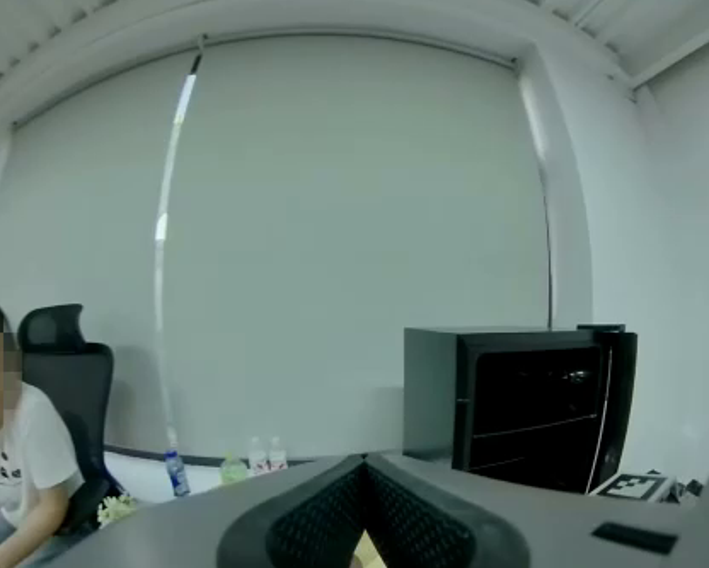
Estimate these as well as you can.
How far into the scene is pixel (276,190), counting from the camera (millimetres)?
1019 millimeters
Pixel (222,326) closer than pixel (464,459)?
No
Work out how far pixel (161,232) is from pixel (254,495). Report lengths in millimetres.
1234 millimeters
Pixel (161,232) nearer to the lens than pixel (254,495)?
No
